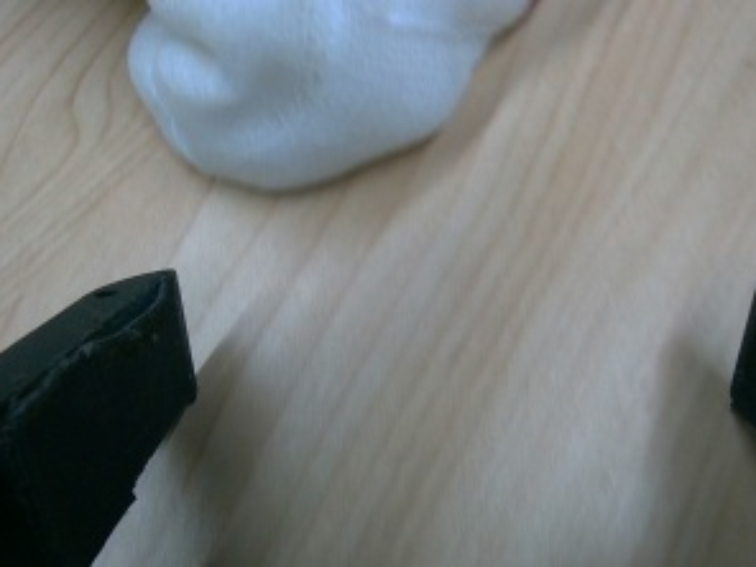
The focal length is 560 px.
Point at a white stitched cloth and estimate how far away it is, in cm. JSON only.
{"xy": [294, 88], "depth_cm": 9.6}
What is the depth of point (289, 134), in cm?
10.1
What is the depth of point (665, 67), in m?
0.124
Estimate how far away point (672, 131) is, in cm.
11.7
